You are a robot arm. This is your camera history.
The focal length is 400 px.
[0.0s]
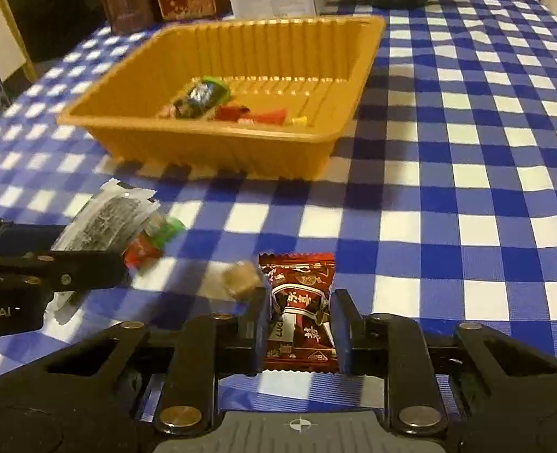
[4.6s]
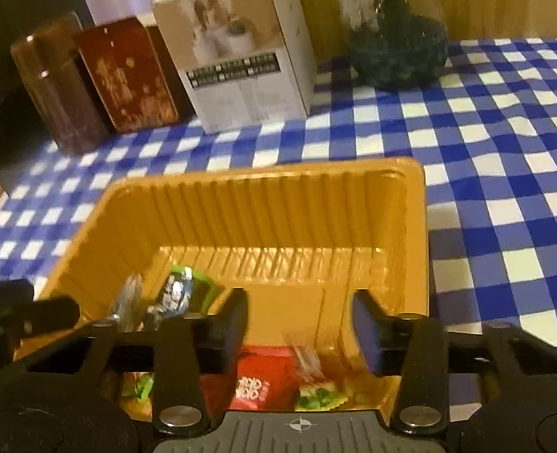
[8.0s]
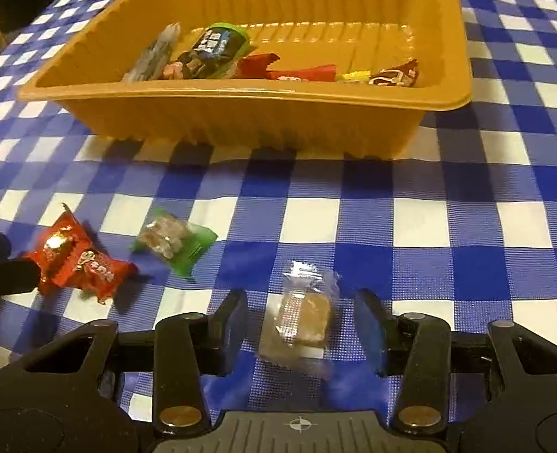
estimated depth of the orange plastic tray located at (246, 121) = 21.4 cm.
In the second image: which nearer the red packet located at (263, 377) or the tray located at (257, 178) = The red packet.
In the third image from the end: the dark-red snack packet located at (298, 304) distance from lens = 14.4 cm.
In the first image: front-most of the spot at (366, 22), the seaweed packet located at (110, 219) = The seaweed packet located at (110, 219).
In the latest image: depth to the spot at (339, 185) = 21.4 cm.
